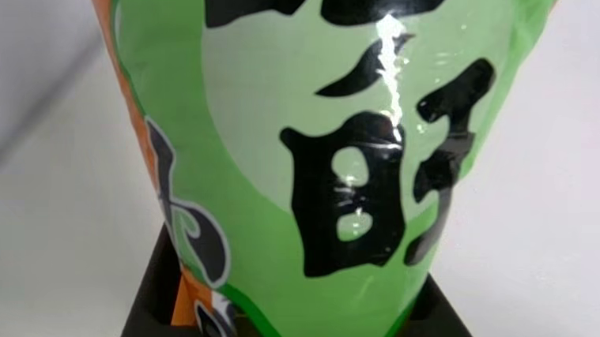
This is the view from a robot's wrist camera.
- Is the surface at (x=583, y=26) located more distant from the camera compared to the surface at (x=115, y=231)?
- yes
- Tell me: the surface at (x=27, y=20) or the surface at (x=584, y=188), which is nearer the camera?
- the surface at (x=27, y=20)
- Estimate how far from the lens the surface at (x=572, y=185) is. I need it in cm.
- 28.9 cm
- How distant is the surface at (x=503, y=207) from the surface at (x=27, y=20)? I need it in cm.
- 26.4 cm
- distance from the surface at (x=583, y=26) to the surface at (x=584, y=188)? I need it in cm.
- 10.0 cm
- Can you tell if the surface at (x=503, y=207) is more than 60 cm away from the camera?
- no
